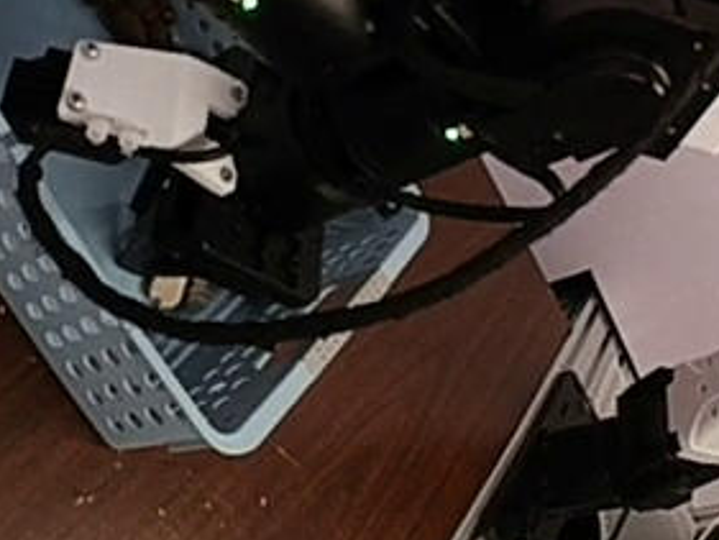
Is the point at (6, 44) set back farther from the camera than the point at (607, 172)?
Yes
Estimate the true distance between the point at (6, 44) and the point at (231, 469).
24.1 cm
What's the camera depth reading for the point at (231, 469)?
42.9 cm
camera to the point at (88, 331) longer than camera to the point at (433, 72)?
Yes
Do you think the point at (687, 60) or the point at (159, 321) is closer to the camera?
The point at (687, 60)
